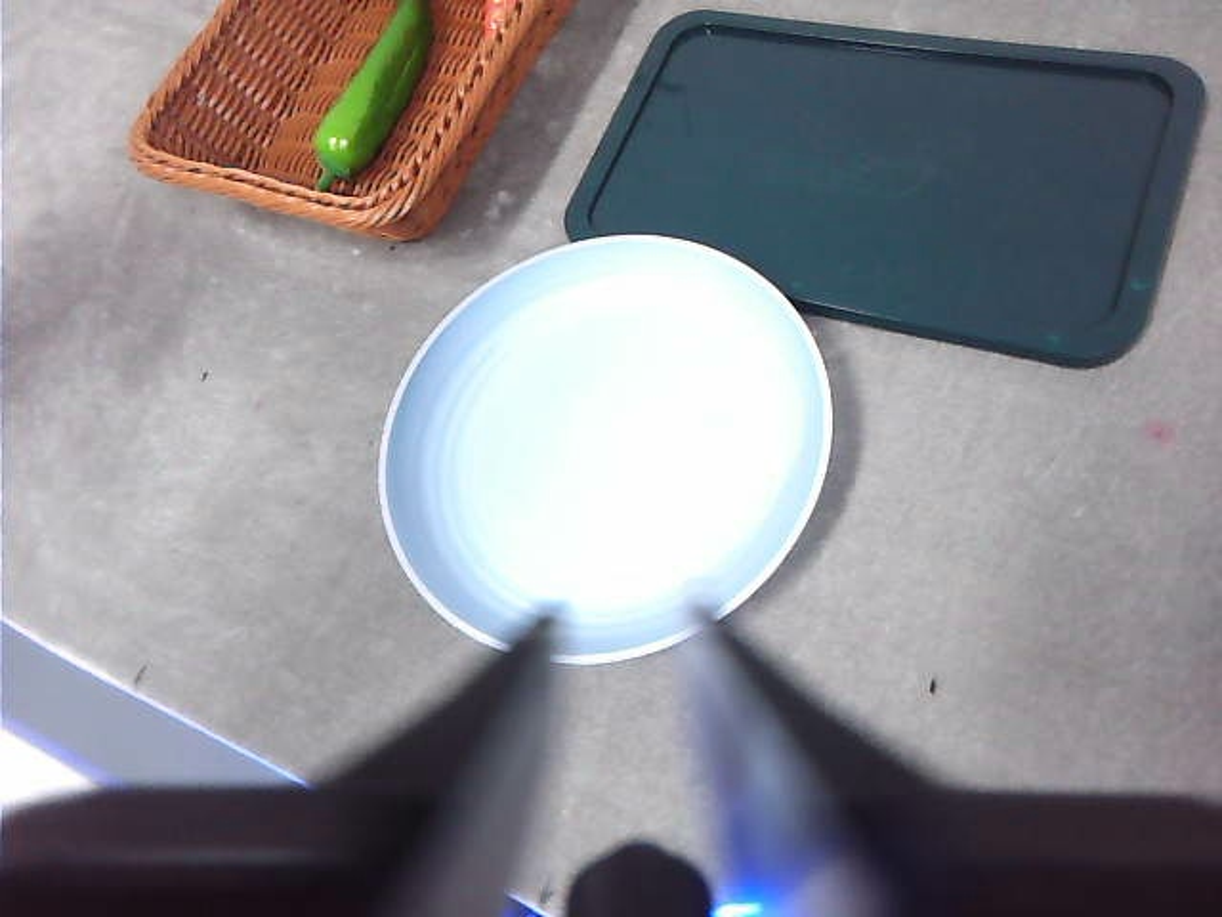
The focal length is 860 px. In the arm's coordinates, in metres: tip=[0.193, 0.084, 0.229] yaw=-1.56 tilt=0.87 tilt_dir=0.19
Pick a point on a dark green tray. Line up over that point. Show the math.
Dark green tray: pixel (898, 172)
Spot straight below the gripper: (751, 813)
Offset right in the image ≈ 0.087 m
Offset up in the image ≈ 0.277 m
Image right, in the arm's axes = (cos(yaw), sin(yaw)) = (cos(-1.56), sin(-1.56)) = (0.011, -1.000)
Image up, in the arm's axes = (-sin(yaw), cos(yaw)) = (1.000, 0.011)
Move = offset right × image right + offset up × image up = 0.087 × (0.011, -1.000) + 0.277 × (1.000, 0.011) = (0.278, -0.084) m
Target = tip + move = (0.193, 0.084) + (0.278, -0.084) = (0.471, 0.000) m
Distance to move = √(0.278² + (-0.084)²) = 0.290 m
Lined up before moving (within 0.02 m)? 0.290 ≥ 0.02, so no
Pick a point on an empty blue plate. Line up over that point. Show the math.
Empty blue plate: pixel (608, 440)
Spot straight below the gripper: (751, 813)
Offset right in the image ≈ -0.055 m
Offset up in the image ≈ 0.158 m
Image right, in the arm's axes = (cos(yaw), sin(yaw)) = (cos(-1.56), sin(-1.56)) = (0.011, -1.000)
Image up, in the arm's axes = (-sin(yaw), cos(yaw)) = (1.000, 0.011)
Move = offset right × image right + offset up × image up = -0.055 × (0.011, -1.000) + 0.158 × (1.000, 0.011) = (0.157, 0.057) m
Target = tip + move = (0.193, 0.084) + (0.157, 0.057) = (0.350, 0.141) m
Distance to move = √(0.157² + 0.057²) = 0.167 m
Lined up before moving (within 0.02 m)? 0.167 ≥ 0.02, so no
